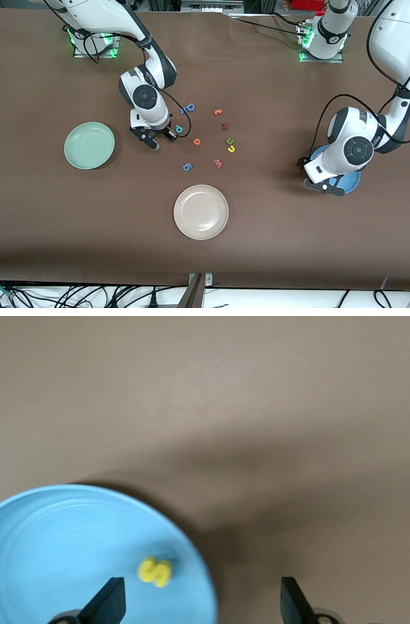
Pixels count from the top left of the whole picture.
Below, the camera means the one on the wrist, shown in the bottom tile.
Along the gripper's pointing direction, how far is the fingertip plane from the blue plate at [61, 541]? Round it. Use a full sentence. Along the gripper's pointing direction, the blue plate at [61, 541] lies ahead of the fingertips by 0.05 m.
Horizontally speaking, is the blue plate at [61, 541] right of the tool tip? no
